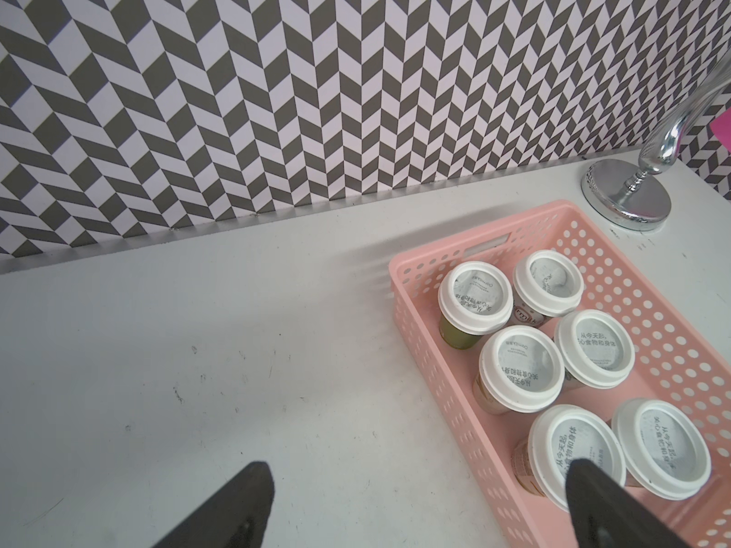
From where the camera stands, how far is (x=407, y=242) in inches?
16.79

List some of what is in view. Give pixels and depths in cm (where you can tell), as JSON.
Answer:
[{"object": "salmon-pink basket", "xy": [413, 304]}, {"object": "chevron wall", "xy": [271, 94], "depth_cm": 34.9}, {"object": "end tub", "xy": [454, 334], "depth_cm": 30.3}, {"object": "chrome stand", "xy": [627, 199], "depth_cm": 47.2}]

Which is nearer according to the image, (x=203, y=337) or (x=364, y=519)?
(x=364, y=519)

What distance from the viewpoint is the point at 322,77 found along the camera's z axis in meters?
0.350

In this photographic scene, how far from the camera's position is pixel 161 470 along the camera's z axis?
0.273 meters

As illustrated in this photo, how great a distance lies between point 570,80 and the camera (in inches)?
17.49

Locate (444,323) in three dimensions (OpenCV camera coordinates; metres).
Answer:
(0.084, 0.049, 0.309)

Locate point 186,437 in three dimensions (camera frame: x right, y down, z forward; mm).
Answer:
(-157, 137, 288)

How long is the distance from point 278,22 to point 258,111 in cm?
8.1

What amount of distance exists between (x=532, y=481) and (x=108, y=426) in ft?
1.212

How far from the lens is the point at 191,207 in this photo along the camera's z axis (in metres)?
0.418

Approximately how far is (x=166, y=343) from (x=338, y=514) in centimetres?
23.3

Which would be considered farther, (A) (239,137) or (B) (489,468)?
(A) (239,137)

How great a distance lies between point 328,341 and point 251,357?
7.8 cm

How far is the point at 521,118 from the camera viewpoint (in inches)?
18.50

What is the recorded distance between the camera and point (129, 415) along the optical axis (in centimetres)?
29.8

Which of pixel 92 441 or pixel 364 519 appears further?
pixel 92 441

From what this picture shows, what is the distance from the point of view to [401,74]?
1.218 ft
